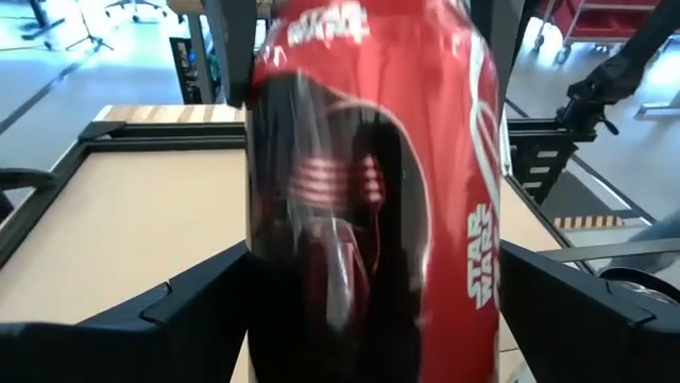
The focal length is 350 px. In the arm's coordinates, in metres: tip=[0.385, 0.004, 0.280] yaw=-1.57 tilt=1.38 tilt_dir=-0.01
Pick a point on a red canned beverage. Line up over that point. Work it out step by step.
Red canned beverage: at (374, 160)
Spot straight below the gripper: (374, 255)
Offset right in the image ≈ -0.006 m
Offset up in the image ≈ -0.020 m (measured parallel to the ground, though from here the point appears above the landing spot)
Image right, in the arm's axes = (cos(yaw), sin(yaw)) = (cos(-1.57), sin(-1.57)) = (0.001, -1.000)
Image up, in the arm's axes = (-sin(yaw), cos(yaw)) = (1.000, 0.001)
Move = offset right * image right + offset up * image up = -0.006 * (0.001, -1.000) + (-0.020) * (1.000, 0.001) = (-0.020, 0.006) m
Target = tip + move = (0.385, 0.004) + (-0.020, 0.006) = (0.365, 0.010) m
Length of the move = sqrt((-0.020)^2 + 0.006^2) = 0.021 m
Lined up before moving (within 0.02 m)? 0.021 >= 0.02, so no
